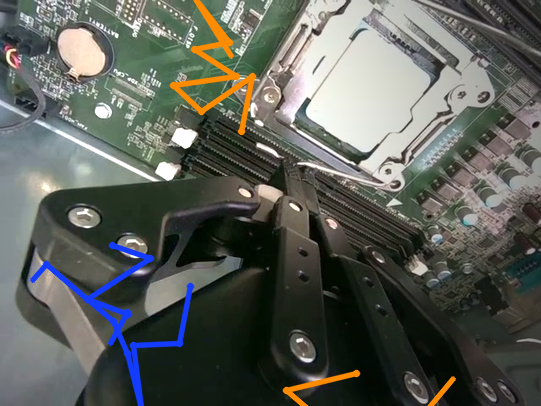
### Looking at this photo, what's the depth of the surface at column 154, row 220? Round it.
8 centimetres.

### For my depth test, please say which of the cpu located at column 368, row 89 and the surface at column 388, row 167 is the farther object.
The surface at column 388, row 167.

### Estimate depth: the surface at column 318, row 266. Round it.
9 centimetres.

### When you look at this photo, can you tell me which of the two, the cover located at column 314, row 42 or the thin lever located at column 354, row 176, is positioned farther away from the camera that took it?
The thin lever.

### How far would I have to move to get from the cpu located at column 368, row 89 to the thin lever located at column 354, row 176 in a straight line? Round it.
5 centimetres.

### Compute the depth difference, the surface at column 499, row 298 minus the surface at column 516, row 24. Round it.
7 centimetres.

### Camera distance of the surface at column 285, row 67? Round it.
14 centimetres.

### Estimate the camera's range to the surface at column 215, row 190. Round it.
10 centimetres.

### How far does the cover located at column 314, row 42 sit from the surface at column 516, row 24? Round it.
8 centimetres.

